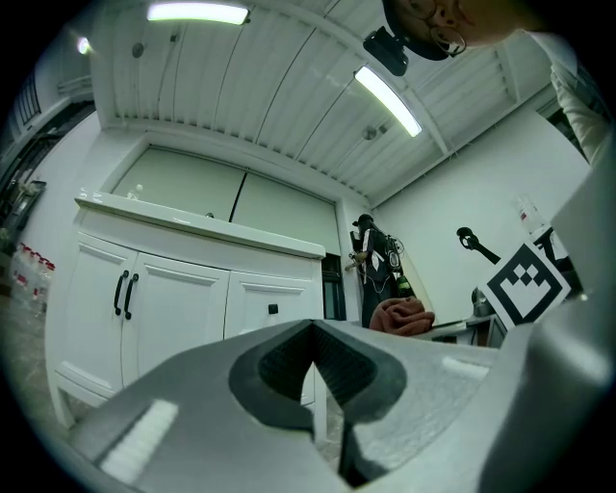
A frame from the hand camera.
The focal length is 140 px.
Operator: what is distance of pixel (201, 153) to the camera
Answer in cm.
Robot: 167.1 centimeters
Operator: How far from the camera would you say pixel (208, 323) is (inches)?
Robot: 13.0 inches
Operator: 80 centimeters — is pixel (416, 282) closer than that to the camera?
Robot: no
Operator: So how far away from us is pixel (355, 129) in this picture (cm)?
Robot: 166.6 centimeters
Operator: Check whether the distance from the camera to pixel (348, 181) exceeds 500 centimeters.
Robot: no
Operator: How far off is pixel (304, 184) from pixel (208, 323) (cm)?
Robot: 238.1 centimeters
